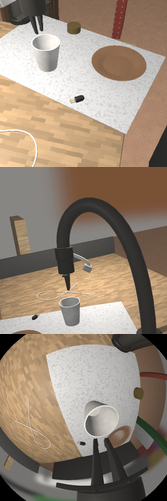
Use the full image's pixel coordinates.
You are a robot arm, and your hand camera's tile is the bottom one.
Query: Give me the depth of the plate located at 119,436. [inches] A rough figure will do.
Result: Close to 12 in.
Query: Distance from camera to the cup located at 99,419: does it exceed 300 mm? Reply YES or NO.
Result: NO
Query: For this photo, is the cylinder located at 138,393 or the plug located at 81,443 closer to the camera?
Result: Closer: the cylinder
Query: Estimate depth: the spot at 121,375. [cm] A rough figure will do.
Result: That's 17 cm.
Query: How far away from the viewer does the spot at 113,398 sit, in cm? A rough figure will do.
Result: Approximately 21 cm.
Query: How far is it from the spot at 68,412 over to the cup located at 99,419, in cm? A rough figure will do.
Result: Around 11 cm, point to point.
